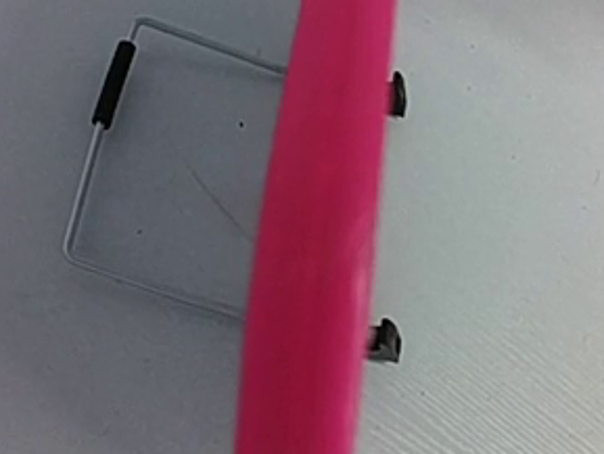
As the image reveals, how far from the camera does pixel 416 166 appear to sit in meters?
0.424

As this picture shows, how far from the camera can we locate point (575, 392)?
387mm

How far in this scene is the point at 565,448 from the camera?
0.368 m

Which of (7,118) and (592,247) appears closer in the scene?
(7,118)

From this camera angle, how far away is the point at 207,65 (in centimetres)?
41.1

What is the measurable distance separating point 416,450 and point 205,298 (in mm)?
130

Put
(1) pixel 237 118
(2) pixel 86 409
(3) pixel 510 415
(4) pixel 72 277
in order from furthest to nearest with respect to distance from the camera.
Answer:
(1) pixel 237 118 > (3) pixel 510 415 > (4) pixel 72 277 > (2) pixel 86 409

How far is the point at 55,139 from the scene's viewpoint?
1.181 feet

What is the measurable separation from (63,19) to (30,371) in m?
0.209

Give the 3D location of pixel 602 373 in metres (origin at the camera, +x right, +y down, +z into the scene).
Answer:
(0.180, 0.091, 0.398)

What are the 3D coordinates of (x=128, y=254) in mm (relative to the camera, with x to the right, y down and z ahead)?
(-86, 14, 346)

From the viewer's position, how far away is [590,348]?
1.323 ft

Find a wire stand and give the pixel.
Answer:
[111, 86]

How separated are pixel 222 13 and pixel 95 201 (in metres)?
0.155

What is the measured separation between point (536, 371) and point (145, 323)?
0.710 feet

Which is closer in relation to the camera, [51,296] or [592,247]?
[51,296]

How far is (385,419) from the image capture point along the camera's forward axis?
0.348 meters

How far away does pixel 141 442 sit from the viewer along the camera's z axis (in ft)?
1.012
